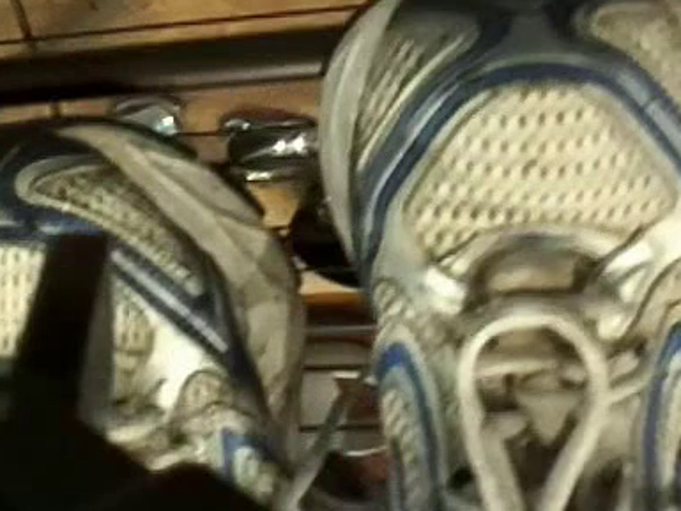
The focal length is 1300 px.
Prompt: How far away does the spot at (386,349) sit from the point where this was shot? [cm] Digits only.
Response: 32.5

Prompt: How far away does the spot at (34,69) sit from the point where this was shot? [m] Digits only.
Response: 0.347

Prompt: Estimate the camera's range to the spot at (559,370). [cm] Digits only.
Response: 31.0

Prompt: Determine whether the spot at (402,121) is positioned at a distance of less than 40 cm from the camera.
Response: Yes.

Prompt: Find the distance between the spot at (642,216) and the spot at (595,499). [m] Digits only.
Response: 0.071

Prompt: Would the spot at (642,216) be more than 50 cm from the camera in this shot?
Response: No.

